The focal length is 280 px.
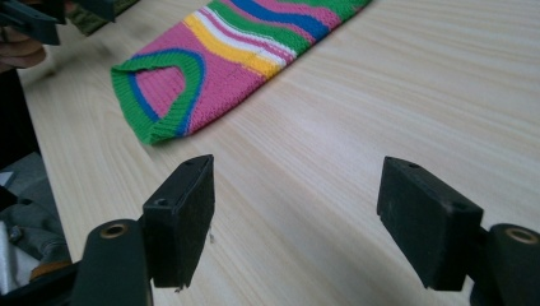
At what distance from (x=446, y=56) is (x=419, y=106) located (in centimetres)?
4.3

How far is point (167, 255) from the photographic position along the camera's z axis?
0.068m

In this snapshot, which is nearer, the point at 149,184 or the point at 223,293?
the point at 223,293

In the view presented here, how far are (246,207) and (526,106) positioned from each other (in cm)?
15.3

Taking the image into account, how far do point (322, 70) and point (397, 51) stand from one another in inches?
2.01

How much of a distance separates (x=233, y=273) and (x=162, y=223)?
0.086 meters

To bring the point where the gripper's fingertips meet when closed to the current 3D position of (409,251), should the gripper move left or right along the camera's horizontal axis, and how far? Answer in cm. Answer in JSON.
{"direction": "right", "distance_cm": 3.2}

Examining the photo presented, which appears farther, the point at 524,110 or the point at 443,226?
the point at 524,110

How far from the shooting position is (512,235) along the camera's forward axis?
61 millimetres

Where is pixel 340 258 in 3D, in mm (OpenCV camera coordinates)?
(33, 48, 127)

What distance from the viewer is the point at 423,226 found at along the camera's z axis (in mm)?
73

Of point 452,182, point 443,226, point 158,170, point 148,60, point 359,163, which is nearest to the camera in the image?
point 443,226

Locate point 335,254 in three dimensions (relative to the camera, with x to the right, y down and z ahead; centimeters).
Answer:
(3.1, 4.7, 12.9)

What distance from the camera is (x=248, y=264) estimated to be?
0.457 feet

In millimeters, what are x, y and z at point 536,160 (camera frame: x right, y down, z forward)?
(119, 3, 123)

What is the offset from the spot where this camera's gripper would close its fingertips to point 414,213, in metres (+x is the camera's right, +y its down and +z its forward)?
(0.032, 0.010, -0.035)

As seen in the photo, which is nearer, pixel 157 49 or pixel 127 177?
pixel 127 177

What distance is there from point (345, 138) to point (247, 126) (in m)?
0.068

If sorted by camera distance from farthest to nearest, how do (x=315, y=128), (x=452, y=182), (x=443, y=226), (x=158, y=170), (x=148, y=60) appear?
(x=148, y=60), (x=158, y=170), (x=315, y=128), (x=452, y=182), (x=443, y=226)

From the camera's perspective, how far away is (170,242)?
67mm

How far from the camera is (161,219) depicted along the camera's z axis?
65 millimetres

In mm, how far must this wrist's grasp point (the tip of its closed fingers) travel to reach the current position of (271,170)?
55

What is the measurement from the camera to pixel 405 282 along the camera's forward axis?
0.114 m

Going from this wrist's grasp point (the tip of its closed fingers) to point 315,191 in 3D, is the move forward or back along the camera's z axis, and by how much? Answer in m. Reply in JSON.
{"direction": "forward", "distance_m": 0.037}

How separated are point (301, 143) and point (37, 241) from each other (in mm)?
343

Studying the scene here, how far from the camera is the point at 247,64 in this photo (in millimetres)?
218

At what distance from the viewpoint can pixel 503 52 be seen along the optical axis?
0.159 m
